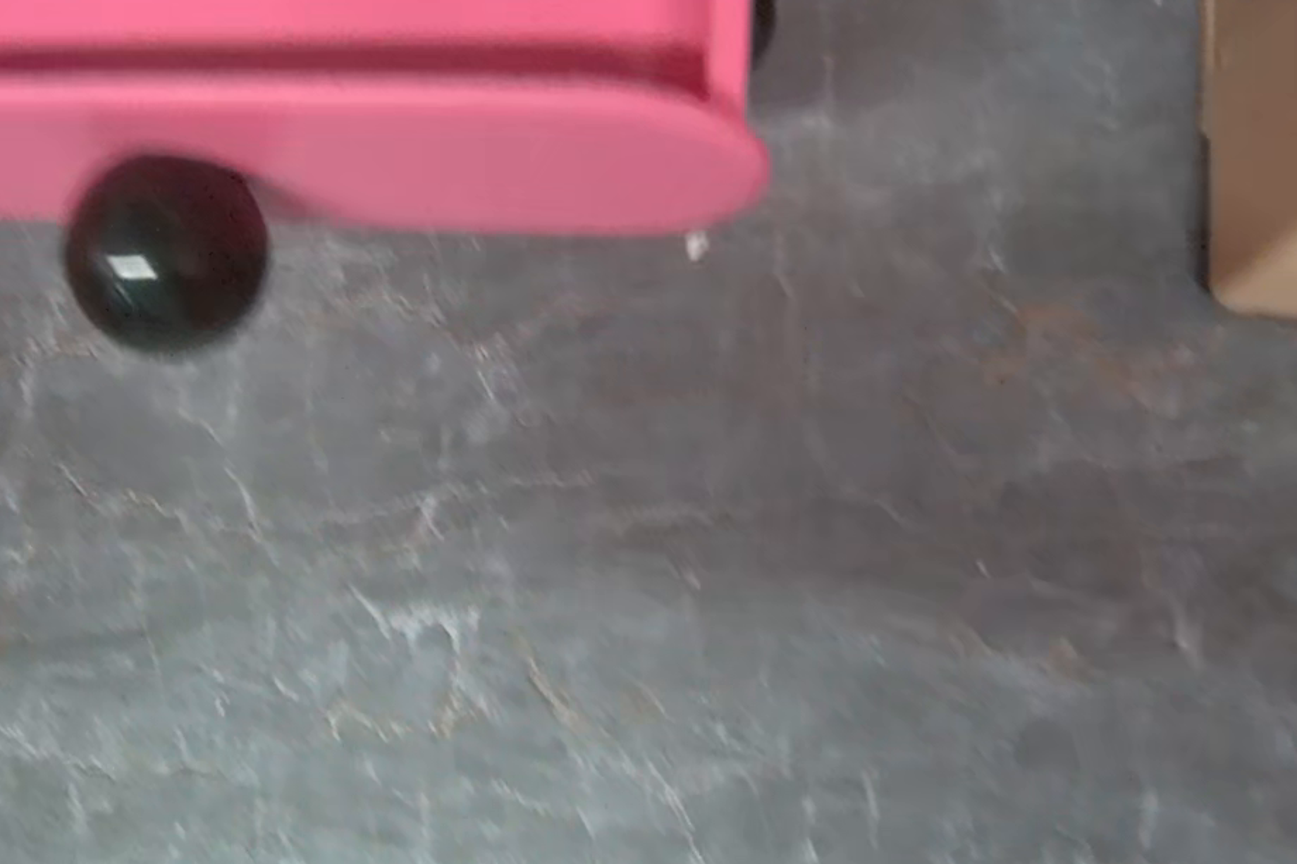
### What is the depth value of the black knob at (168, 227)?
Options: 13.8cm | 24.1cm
13.8cm

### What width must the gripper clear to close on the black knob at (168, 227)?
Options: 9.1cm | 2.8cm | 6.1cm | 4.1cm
2.8cm

